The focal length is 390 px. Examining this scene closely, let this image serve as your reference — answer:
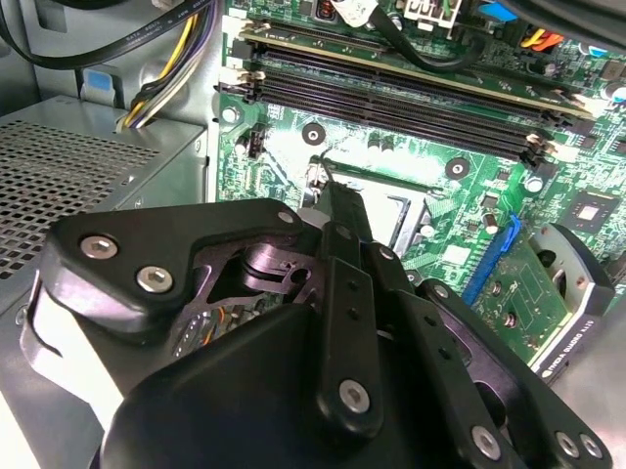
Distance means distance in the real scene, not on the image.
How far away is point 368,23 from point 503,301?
14.5 cm

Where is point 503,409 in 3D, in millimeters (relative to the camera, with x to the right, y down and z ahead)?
(47, 44, 95)

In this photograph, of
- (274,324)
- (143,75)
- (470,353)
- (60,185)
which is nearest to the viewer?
(274,324)

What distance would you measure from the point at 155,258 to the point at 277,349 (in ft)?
0.097

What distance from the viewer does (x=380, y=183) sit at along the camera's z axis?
0.201m

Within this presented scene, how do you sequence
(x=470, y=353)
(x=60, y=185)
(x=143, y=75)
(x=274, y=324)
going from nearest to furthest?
(x=274, y=324), (x=470, y=353), (x=60, y=185), (x=143, y=75)

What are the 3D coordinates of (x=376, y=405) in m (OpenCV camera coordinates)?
(0.011, 0.029, 0.064)

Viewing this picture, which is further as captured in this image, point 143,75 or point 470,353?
point 143,75

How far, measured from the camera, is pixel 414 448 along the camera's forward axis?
2.65 inches

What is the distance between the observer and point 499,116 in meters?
0.177

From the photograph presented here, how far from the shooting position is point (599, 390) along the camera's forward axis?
24.2cm

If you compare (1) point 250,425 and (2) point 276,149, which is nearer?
(1) point 250,425

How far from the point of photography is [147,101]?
0.183 metres

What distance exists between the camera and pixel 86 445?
6.08 inches

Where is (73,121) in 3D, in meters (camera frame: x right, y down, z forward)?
(-0.117, -0.055, 0.189)

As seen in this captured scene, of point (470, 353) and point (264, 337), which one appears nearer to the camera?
point (264, 337)

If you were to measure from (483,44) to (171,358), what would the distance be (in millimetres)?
146

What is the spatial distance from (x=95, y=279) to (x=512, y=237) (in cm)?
19.0

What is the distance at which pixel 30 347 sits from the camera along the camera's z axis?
7.9 cm

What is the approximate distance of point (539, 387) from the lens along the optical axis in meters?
0.094

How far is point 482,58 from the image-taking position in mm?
165

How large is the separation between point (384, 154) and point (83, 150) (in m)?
0.139

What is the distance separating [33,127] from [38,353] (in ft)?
0.468
